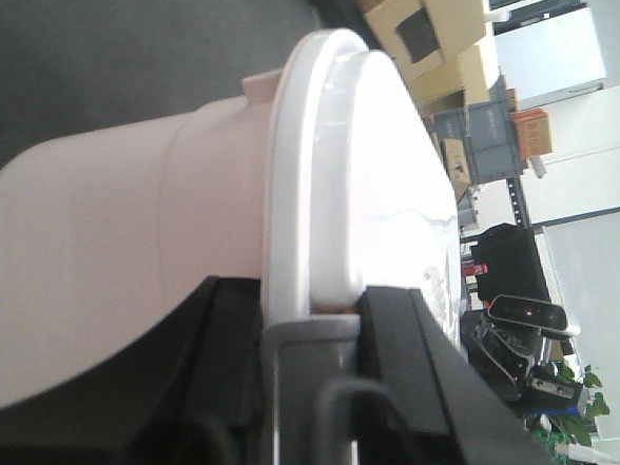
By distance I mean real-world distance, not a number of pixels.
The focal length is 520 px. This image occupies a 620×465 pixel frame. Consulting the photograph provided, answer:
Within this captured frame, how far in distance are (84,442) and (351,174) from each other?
82 mm

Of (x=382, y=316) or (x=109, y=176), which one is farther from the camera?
(x=109, y=176)

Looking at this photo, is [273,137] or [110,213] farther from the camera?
[110,213]

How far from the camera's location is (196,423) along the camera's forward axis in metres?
0.075

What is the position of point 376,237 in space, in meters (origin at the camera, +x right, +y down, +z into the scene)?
(0.020, 0.002, 0.154)

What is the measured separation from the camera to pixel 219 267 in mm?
162

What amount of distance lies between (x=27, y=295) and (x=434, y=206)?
0.565ft

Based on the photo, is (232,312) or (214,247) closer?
(232,312)

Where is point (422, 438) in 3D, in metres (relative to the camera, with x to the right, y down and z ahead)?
(0.015, 0.028, 0.073)

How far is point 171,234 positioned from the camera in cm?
17.0

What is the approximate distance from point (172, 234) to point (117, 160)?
0.040m

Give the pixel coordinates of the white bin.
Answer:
[92,243]

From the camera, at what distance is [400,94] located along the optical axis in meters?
0.189

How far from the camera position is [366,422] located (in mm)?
86

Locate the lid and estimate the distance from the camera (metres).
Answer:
(360, 179), 0.130 metres

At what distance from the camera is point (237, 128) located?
168 millimetres

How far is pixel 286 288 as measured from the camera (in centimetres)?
10.7

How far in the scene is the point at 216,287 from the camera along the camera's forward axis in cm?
11.0

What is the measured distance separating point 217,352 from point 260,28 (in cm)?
71.1
